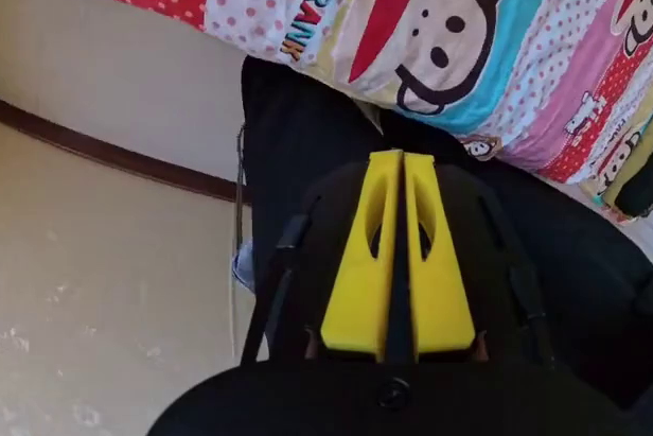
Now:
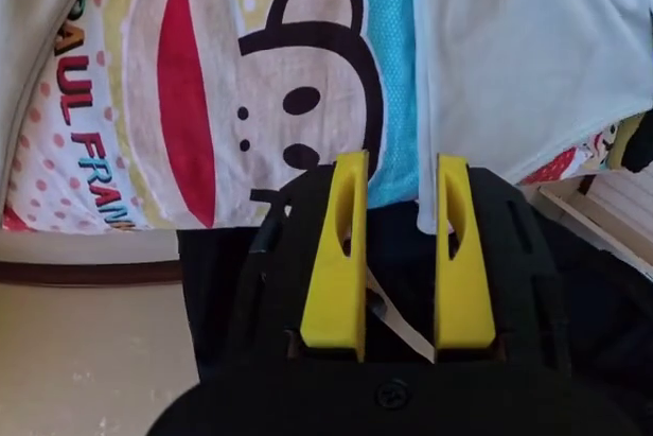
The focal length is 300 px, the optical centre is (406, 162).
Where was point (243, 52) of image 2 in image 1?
out of view
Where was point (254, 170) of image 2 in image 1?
[411, 50]
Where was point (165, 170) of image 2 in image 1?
[363, 21]
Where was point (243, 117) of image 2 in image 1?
[424, 15]
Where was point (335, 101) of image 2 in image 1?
[469, 35]
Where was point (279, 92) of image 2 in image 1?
[448, 13]
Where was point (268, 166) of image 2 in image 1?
[419, 52]
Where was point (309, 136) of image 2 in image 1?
[448, 47]
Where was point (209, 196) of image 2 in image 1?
[375, 52]
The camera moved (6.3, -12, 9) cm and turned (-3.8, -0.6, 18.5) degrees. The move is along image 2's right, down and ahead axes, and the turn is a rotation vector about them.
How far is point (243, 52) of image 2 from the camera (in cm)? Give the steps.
Same point in image 1: out of view, so can't triangulate
Estimated depth ≈ 13.5 cm
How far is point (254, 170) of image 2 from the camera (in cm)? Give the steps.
Same point in image 1: (411, 50)
Lens distortion: too large to triangulate
Estimated depth ≈ 16.8 cm
